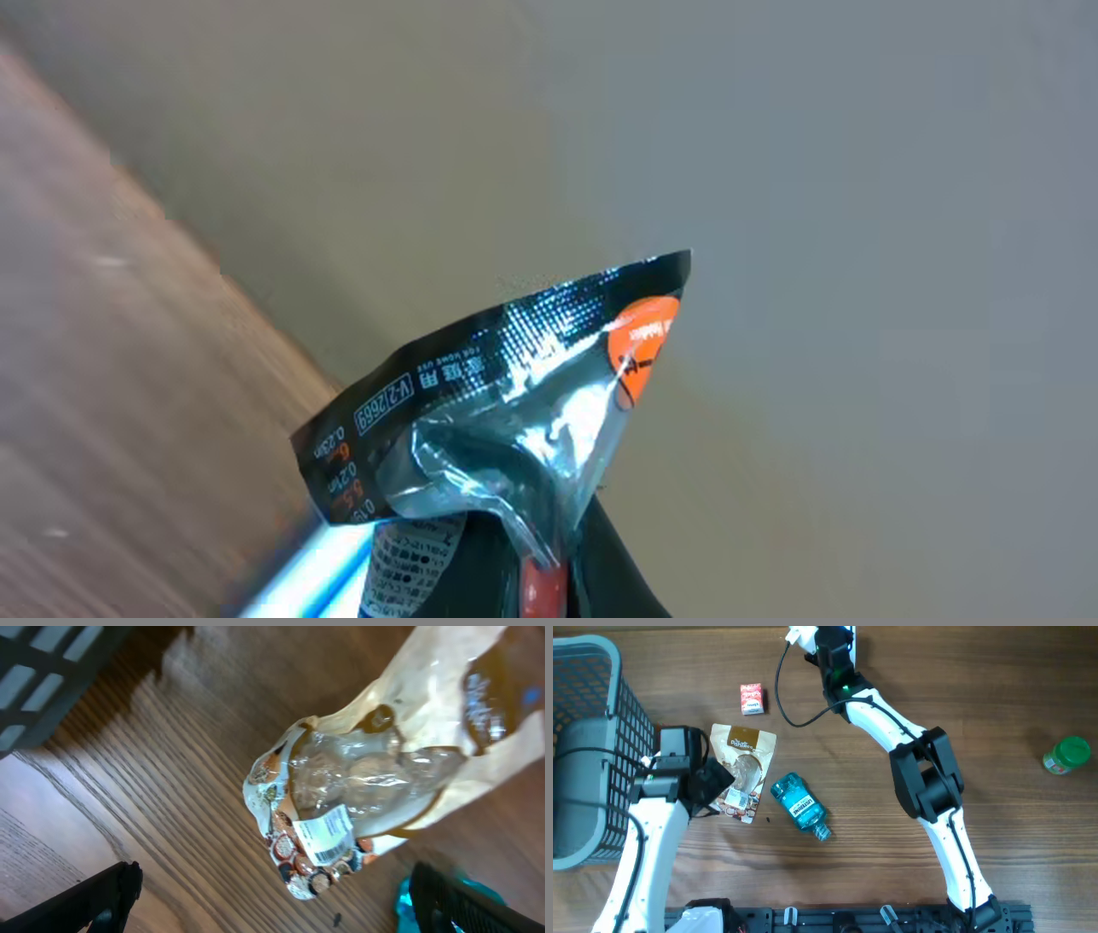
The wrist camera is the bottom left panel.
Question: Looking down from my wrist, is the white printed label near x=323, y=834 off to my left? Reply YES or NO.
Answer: NO.

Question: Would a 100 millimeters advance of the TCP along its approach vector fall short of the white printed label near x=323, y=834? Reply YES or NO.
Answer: NO.

